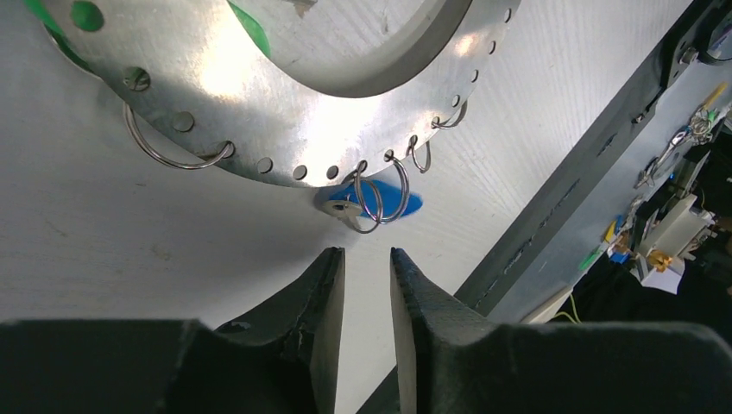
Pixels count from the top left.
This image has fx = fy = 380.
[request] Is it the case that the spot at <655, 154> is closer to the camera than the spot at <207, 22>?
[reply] No.
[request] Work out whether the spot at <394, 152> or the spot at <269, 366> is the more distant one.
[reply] spot at <394, 152>
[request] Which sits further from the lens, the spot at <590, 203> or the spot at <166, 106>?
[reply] spot at <590, 203>
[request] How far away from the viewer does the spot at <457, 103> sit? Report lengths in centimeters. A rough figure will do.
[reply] 14
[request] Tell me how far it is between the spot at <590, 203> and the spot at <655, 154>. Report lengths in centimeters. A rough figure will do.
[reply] 18
